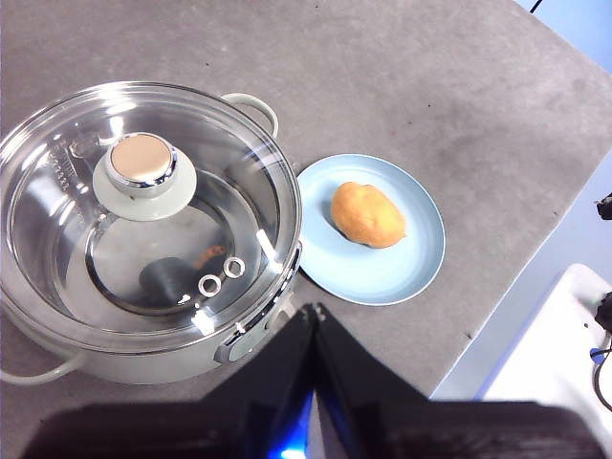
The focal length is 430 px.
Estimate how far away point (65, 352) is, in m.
0.305
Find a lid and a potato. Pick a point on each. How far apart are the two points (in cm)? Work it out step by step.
Lid: pixel (144, 206), depth: about 31.1 cm
Potato: pixel (367, 213), depth: about 49.2 cm
Difference across the image: about 18.2 cm
Depth difference = 49.2 - 31.1 = 18.1 cm
Straight-line distance = sqrt(difference across the image^2 + depth difference^2) = sqrt(18.2^2 + 18.1^2) = 25.7 cm
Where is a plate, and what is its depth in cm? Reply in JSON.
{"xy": [407, 264], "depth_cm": 52.3}
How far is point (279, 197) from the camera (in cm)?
38.9
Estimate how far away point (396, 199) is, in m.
0.562
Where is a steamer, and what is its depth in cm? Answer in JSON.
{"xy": [253, 335], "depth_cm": 36.8}
